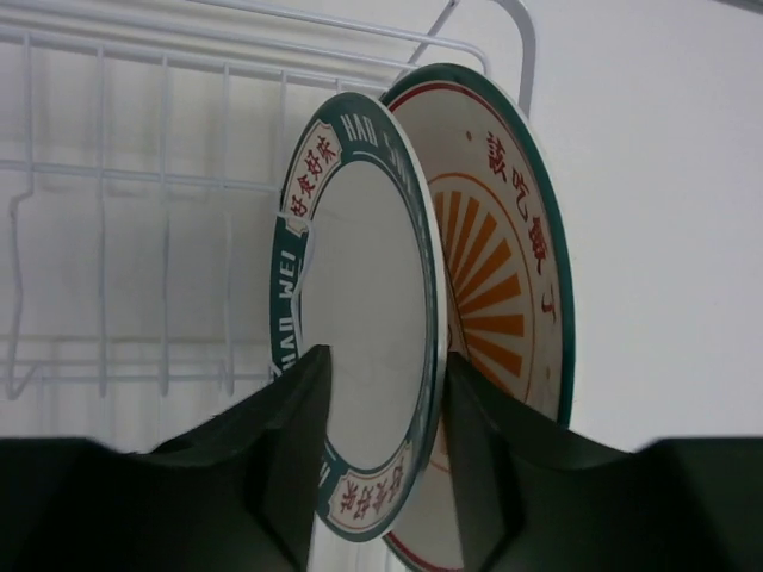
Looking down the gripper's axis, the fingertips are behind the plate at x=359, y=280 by 0.048 m.
